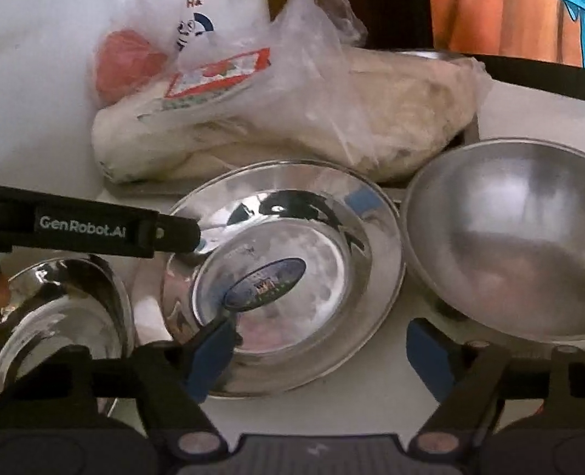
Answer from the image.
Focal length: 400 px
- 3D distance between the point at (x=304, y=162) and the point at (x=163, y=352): 18.3 cm.
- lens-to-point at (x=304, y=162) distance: 25.5 cm.
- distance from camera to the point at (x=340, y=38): 26.8 cm.
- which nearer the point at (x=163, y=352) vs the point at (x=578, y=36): The point at (x=163, y=352).
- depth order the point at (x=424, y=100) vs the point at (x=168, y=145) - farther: The point at (x=168, y=145).
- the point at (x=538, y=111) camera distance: 28.4 cm.
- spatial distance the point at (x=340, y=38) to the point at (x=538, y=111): 17.6 cm.
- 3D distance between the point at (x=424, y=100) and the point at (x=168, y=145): 18.1 cm.
